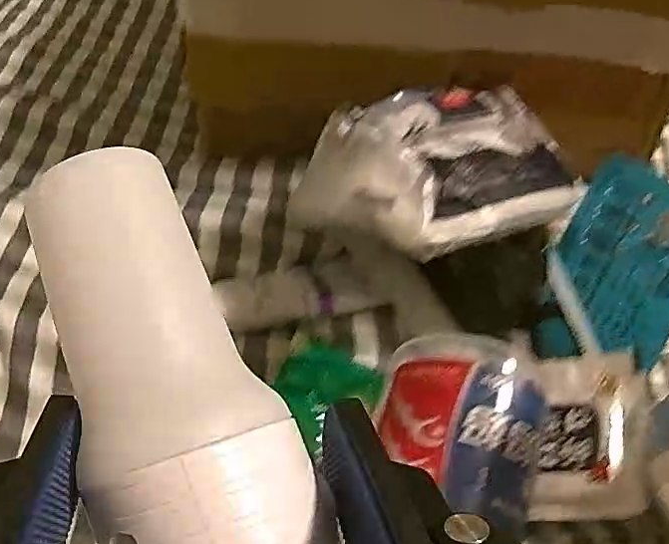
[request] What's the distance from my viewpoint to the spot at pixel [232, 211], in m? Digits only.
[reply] 0.27
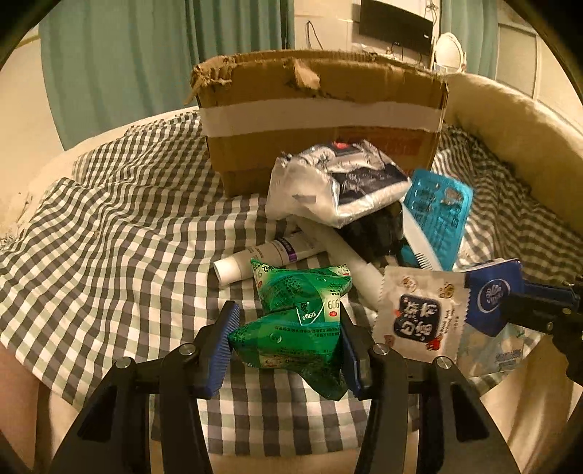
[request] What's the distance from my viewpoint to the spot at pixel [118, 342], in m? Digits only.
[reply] 0.12
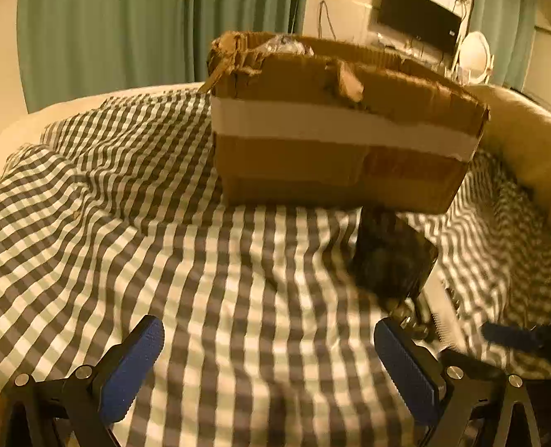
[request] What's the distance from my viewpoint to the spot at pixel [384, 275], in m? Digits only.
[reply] 0.18
